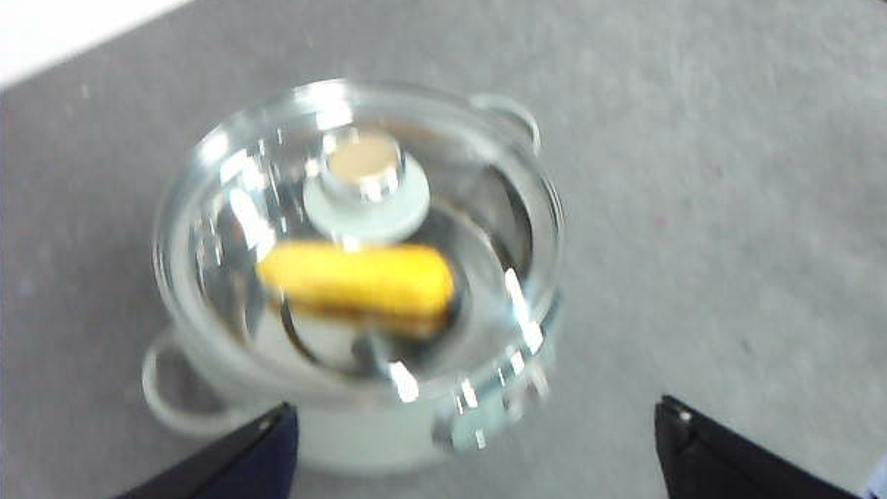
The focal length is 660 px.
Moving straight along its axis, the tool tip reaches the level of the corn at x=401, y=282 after 31.0 cm.
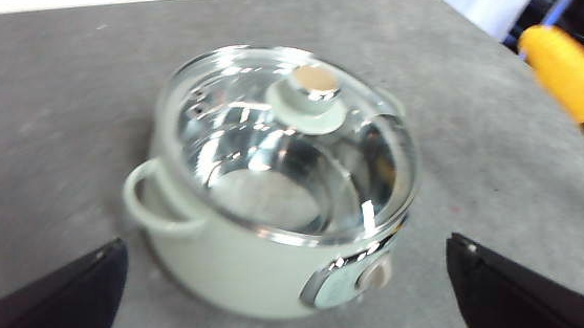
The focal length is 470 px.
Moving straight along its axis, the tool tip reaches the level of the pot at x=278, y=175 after 39.9 cm.
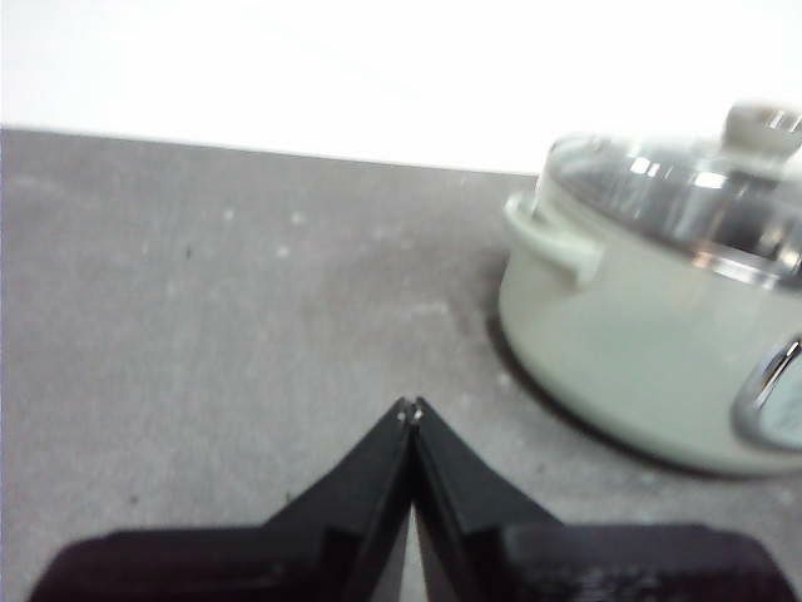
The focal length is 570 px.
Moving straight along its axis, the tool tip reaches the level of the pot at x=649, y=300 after 16.6 cm.
